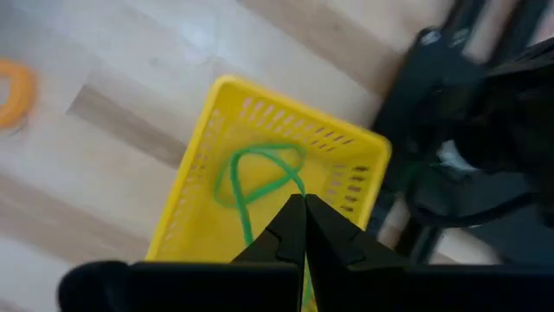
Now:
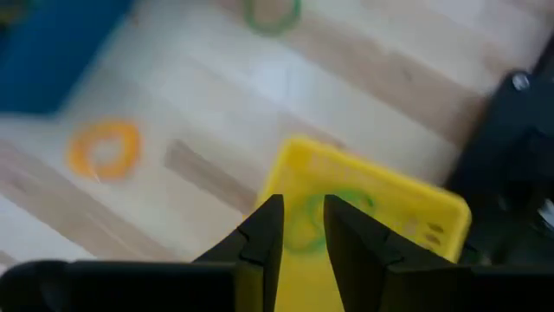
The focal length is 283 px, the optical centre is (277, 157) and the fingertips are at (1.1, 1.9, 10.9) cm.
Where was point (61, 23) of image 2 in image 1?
out of view
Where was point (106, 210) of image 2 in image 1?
out of view
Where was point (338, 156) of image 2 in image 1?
[272, 99]
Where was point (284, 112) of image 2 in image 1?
[214, 57]
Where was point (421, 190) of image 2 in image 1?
[352, 132]
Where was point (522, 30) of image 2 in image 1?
out of view
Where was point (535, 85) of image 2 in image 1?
[442, 40]
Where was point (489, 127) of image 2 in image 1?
[405, 79]
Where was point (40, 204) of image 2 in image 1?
out of view
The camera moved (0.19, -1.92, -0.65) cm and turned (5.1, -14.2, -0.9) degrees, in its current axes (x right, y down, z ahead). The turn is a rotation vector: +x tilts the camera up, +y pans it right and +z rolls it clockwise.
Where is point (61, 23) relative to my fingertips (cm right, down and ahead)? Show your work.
Same point in image 1: out of view, so can't triangulate
Estimated depth ≈ 18.7 cm
Right of the camera = (x - centre x) · depth / focal length = (61 - 277) · 18.7 / 283 = -14.3 cm
Down from the camera = (y - centre y) · depth / focal length = (23 - 157) · 18.7 / 283 = -8.9 cm
Offset = (right, down, depth) - fingertips = (-14.3, -8.9, 18.7) - (1.1, 1.9, 10.9) = (-15.4, -10.8, 7.8) cm
Between the fingers? no
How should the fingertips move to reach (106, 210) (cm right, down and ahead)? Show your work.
Same point in image 1: out of view, so can't triangulate
Estimated depth ≈ 22.7 cm
Right of the camera ≈ -13.9 cm
Down from the camera ≈ 4.3 cm
Offset = (right, down, depth) - fingertips = (-13.9, 4.3, 22.7) - (1.1, 1.9, 10.9) = (-15.0, 2.4, 11.8) cm
Between the fingers? no
